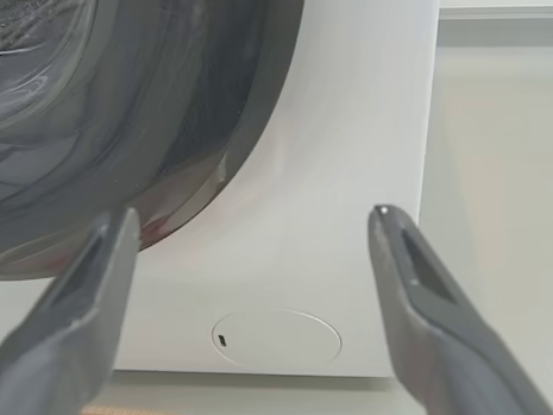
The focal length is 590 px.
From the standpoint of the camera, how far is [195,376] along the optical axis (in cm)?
64.2

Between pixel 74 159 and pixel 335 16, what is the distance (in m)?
0.19

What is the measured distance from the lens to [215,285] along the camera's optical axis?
0.49m

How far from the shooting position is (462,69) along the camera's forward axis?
1.05 meters

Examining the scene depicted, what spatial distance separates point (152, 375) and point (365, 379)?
23.3 cm

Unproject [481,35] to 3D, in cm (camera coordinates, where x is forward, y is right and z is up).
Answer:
(113.6, 39.7, 33.6)

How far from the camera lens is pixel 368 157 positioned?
381 millimetres

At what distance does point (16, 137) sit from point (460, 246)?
538 mm

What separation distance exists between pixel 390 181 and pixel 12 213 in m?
0.26

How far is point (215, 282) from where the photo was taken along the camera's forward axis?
0.48m

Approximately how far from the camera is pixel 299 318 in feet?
1.68

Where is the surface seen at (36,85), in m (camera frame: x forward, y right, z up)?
(0.366, -0.151, 0.077)

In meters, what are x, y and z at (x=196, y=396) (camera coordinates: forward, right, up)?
(0.623, -0.085, -0.201)

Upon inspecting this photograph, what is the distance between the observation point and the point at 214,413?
1.990 feet

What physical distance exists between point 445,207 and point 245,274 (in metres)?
0.41

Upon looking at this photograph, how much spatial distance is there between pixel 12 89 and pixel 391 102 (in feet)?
0.79

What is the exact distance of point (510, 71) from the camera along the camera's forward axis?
40.33 inches

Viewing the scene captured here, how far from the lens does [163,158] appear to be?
350 millimetres
